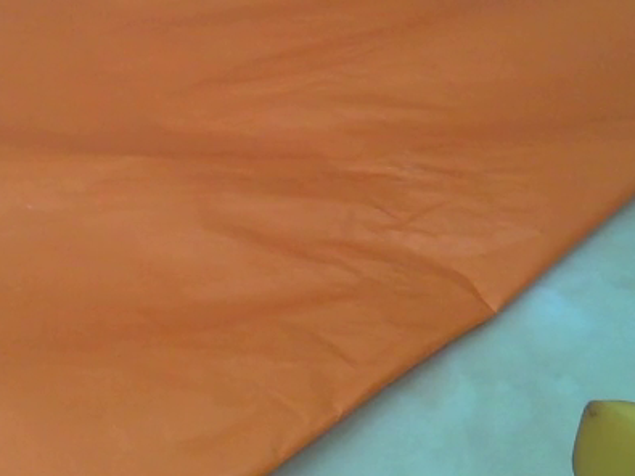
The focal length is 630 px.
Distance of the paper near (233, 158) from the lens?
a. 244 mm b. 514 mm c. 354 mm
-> a
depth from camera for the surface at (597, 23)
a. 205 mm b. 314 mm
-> b
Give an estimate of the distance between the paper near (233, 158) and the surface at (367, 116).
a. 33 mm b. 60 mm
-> b
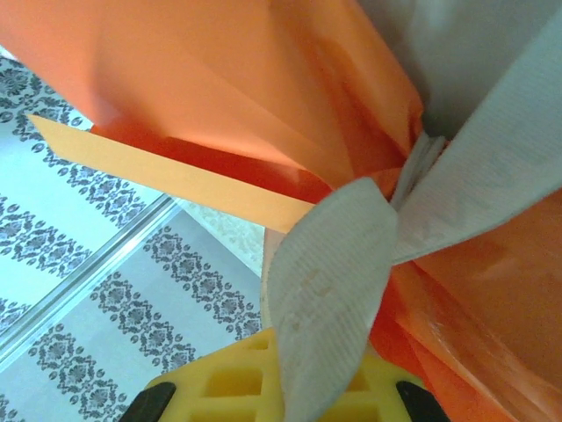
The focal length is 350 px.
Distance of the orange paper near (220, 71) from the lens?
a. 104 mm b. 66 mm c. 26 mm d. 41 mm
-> b
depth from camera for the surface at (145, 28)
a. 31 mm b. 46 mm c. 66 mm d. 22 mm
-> c
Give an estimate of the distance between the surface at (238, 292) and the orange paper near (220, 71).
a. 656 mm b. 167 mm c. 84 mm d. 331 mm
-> a
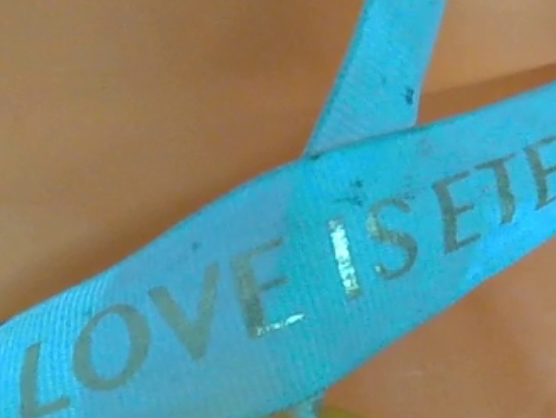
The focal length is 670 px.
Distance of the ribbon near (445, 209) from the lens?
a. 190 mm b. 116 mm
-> b
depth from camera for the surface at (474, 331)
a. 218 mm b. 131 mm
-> b
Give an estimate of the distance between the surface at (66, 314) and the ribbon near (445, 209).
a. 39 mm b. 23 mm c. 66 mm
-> c
